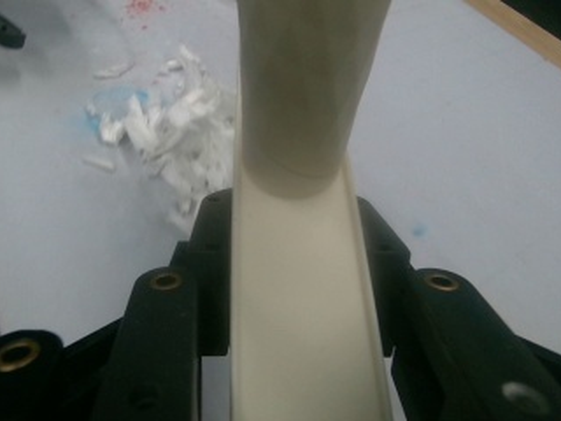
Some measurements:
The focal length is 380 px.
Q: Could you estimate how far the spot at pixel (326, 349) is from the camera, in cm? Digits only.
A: 7.0
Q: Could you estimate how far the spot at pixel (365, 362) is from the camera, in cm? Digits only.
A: 7.0
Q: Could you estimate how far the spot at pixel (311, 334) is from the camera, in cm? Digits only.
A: 7.2
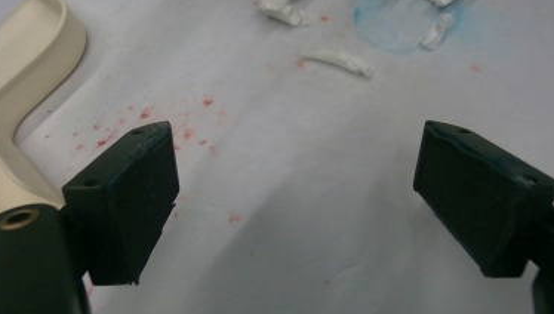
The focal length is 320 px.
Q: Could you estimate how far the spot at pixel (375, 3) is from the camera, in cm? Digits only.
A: 15.2
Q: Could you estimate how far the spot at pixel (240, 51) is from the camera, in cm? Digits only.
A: 15.9
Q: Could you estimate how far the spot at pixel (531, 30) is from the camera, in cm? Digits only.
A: 12.6
